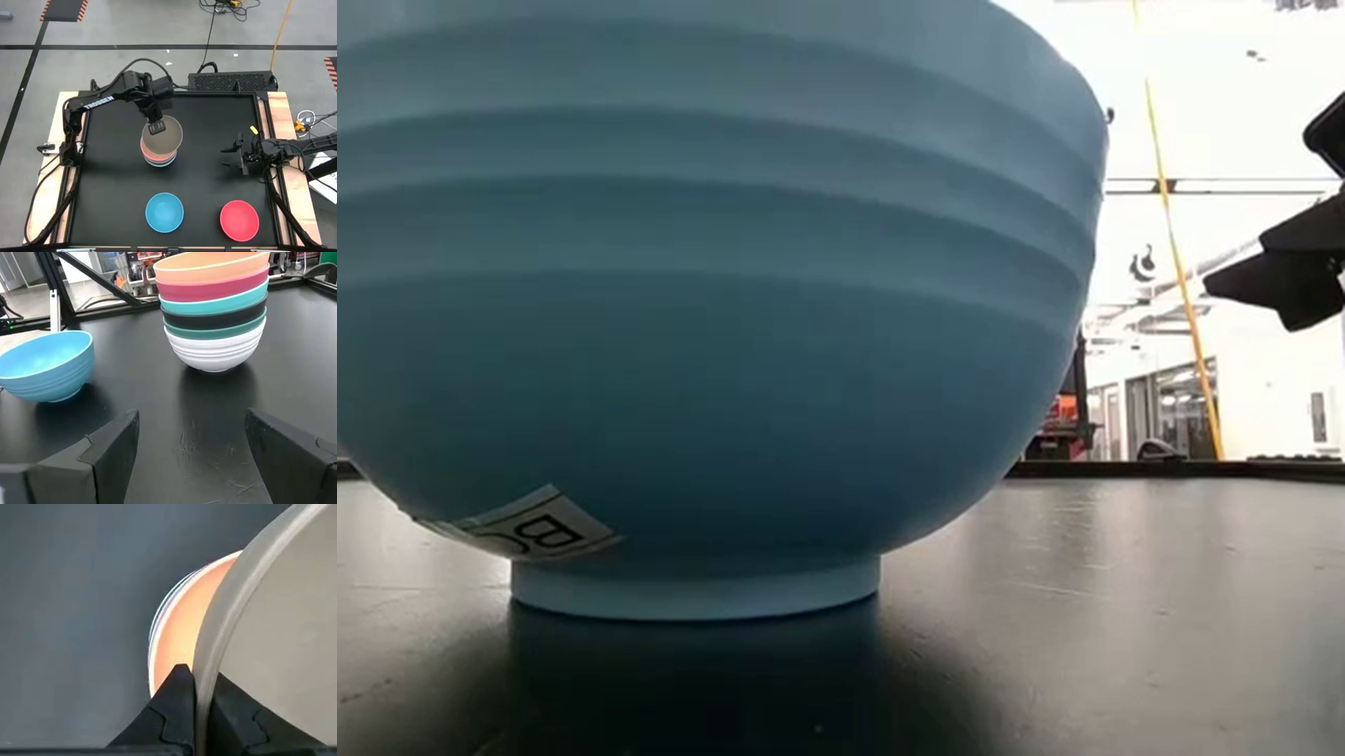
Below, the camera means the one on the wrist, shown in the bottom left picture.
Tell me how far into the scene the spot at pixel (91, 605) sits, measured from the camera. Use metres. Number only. 0.345
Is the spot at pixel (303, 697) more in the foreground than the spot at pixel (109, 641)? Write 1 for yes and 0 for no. 1
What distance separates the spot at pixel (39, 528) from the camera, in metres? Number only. 0.334
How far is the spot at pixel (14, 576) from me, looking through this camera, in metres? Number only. 0.339
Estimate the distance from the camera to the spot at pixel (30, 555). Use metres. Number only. 0.337
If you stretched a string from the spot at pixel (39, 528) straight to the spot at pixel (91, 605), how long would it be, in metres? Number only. 0.094
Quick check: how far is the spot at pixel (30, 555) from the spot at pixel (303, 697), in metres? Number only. 0.301
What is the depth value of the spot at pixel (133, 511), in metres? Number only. 0.336
